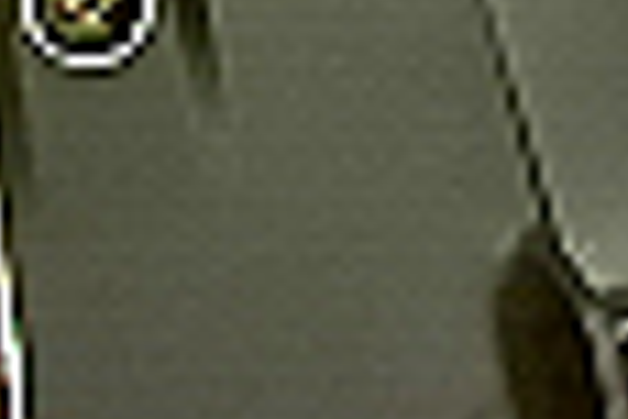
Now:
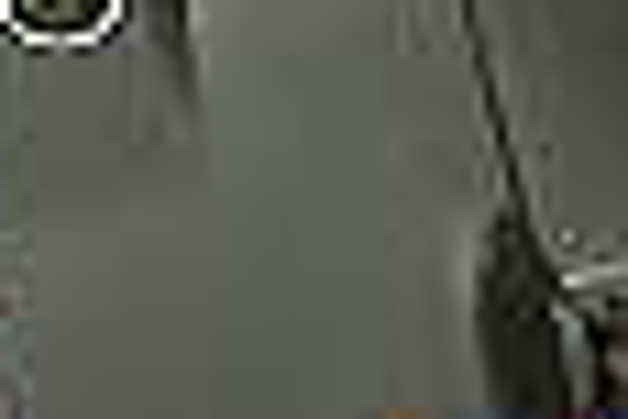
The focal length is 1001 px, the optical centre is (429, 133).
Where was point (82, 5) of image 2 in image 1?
moved
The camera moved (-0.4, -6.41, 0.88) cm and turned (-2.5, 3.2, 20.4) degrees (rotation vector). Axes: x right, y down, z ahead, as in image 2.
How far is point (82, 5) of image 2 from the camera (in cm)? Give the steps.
Match in image 1: it moved, so can't triangulate
Depth ≈ 42.5 cm
